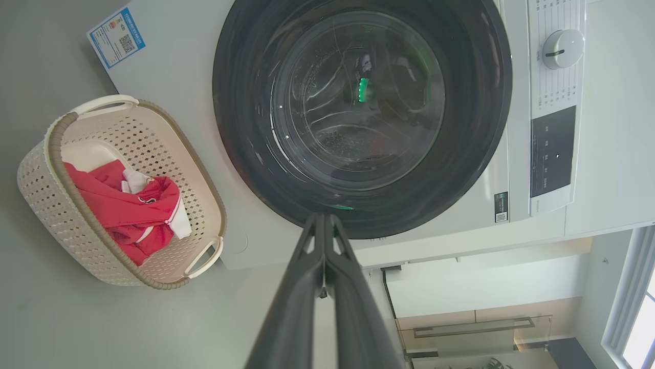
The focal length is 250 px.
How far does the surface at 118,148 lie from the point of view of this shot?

43.1 centimeters.

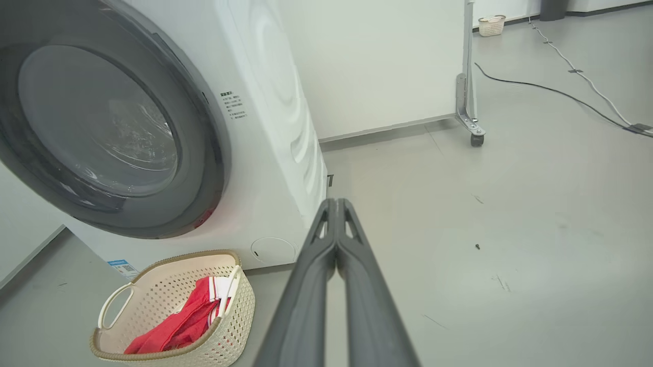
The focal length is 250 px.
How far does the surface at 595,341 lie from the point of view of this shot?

37.8 centimeters.

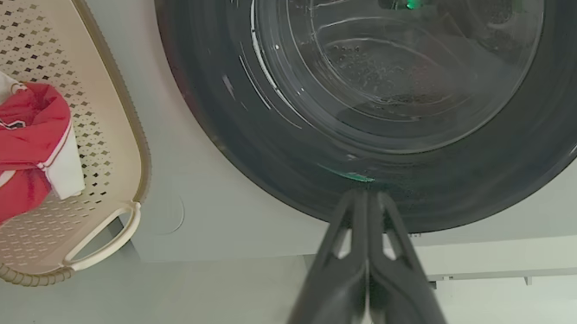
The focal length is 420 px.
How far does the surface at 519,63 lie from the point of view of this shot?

39.8 centimeters.

